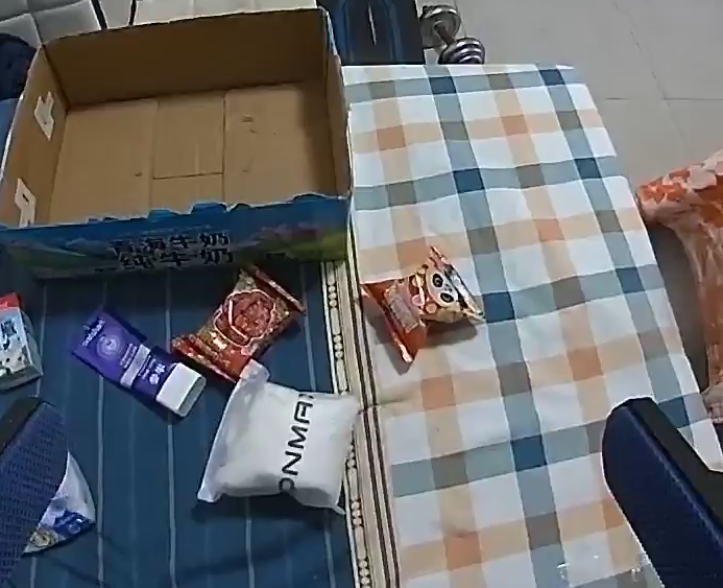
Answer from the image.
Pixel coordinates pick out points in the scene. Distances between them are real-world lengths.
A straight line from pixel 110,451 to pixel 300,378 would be one hundred ninety-six millimetres long.
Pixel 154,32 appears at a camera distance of six hundred sixty-four millimetres.
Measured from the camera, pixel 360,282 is six hundred fifty-three millimetres away.
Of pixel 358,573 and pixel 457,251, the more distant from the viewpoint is pixel 457,251.
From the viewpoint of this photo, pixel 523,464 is five hundred seventy-six millimetres away.
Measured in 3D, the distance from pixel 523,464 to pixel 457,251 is two hundred thirty millimetres.
